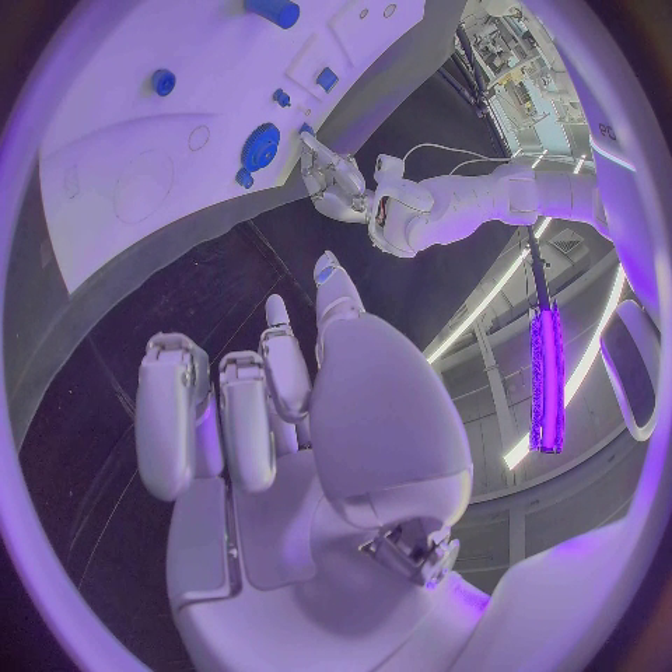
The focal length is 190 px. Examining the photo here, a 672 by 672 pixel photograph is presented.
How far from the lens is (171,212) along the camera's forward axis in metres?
0.154

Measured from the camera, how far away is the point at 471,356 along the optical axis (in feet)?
7.854

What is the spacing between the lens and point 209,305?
0.667 metres

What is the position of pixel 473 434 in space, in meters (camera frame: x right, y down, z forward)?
(2.122, 1.163, 2.147)

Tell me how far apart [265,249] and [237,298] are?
247 mm

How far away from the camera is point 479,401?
2.230 metres

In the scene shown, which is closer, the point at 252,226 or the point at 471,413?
the point at 252,226

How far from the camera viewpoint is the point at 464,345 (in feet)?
8.076

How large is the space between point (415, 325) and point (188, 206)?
1.333m

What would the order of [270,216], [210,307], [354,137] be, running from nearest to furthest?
[354,137] < [210,307] < [270,216]

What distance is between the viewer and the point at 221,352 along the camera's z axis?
0.692 m

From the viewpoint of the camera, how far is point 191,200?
0.563ft

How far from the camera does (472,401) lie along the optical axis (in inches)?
90.23

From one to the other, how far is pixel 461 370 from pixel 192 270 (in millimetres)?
3196

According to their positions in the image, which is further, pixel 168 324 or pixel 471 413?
pixel 471 413

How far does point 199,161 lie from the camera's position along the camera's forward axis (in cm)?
13.9

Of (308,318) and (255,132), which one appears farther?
(308,318)

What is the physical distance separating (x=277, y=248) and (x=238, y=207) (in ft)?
2.240

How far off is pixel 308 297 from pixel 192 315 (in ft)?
1.985

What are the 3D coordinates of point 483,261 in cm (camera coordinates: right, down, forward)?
(113.9, -44.4, 107.6)

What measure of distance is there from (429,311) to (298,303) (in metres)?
0.891

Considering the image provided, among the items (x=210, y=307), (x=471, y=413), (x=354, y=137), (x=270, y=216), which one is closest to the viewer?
(x=354, y=137)

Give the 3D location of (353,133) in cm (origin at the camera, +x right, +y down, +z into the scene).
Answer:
(6.9, -46.5, 42.0)
